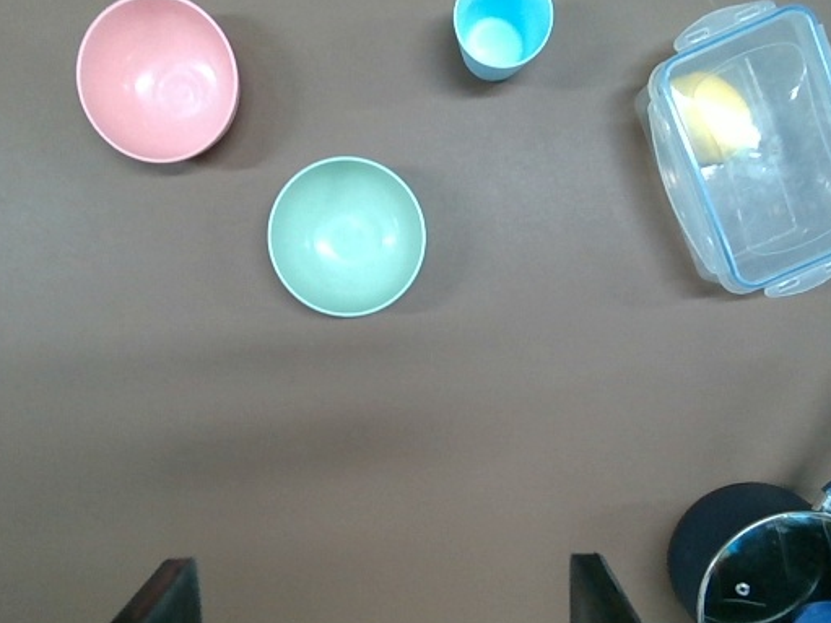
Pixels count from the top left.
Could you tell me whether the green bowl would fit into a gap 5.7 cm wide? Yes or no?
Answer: no
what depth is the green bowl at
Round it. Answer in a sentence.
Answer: The photo places the green bowl at a depth of 58 cm.
